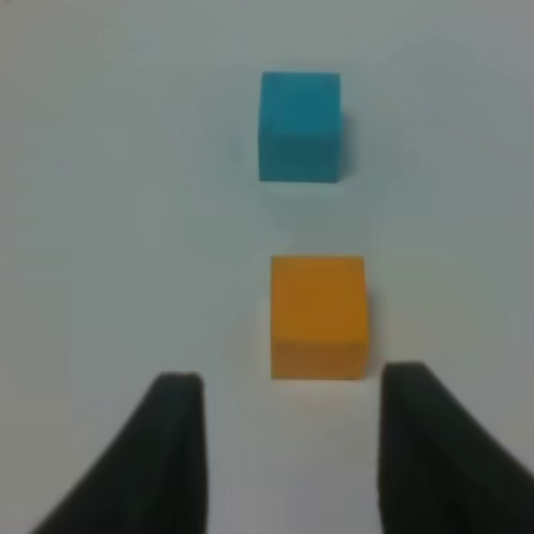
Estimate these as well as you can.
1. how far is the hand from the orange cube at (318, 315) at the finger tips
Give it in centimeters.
About 23.3 cm.
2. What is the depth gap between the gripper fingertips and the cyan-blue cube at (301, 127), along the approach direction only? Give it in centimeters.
28.8 cm more.
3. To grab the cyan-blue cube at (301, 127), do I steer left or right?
Right!
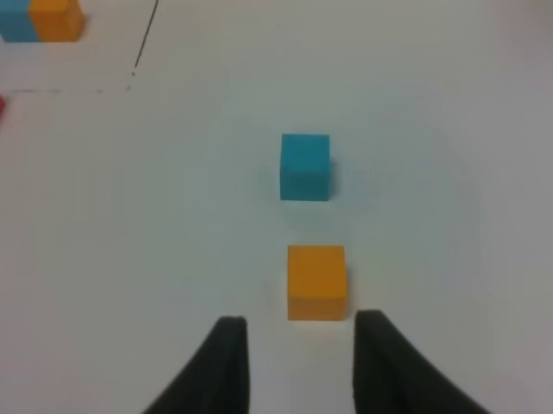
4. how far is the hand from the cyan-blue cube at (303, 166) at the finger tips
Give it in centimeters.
About 29.5 cm.
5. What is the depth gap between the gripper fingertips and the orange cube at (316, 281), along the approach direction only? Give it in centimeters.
20.4 cm more.
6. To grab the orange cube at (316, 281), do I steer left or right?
Right!
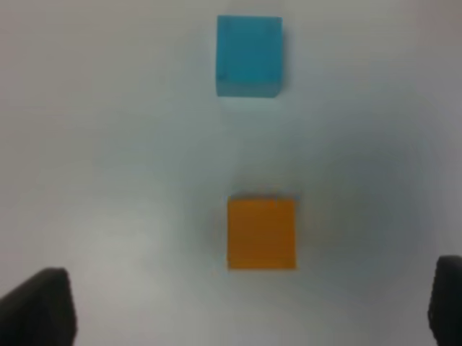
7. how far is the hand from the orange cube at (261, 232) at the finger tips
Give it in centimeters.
About 13.1 cm.
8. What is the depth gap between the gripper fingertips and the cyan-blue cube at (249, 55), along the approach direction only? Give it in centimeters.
16.3 cm more.
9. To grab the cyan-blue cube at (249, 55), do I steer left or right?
Right!
